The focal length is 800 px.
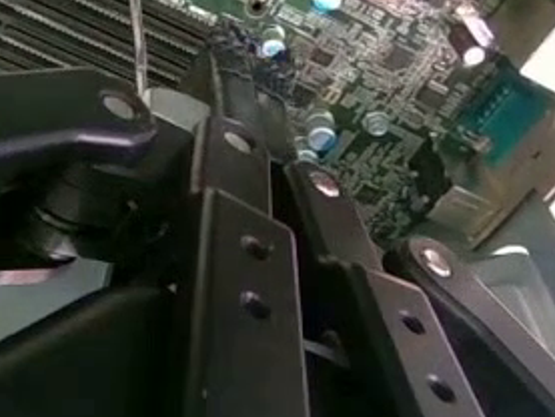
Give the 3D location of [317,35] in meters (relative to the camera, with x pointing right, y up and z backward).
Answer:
(0.011, 0.048, -0.220)

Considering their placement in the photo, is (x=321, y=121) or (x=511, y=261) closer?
(x=511, y=261)

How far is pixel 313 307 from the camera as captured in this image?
105 millimetres

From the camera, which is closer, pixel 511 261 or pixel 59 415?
pixel 59 415

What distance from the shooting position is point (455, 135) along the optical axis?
0.244 m

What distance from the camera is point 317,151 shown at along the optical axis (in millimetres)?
237

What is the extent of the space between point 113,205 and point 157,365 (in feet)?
0.111

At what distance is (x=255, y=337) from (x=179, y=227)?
0.025 meters

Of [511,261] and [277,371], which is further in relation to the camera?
[511,261]

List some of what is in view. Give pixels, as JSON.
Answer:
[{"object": "thin wire locking lever", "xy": [137, 3]}]

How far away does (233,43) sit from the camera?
0.158 m

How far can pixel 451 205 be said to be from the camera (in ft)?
0.752

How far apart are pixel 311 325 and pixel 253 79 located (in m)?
0.060

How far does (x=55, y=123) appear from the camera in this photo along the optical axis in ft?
0.322

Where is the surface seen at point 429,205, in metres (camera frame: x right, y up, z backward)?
(0.042, 0.001, -0.232)

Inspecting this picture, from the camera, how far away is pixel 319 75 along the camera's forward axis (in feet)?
0.747

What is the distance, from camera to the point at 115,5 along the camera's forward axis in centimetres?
20.7
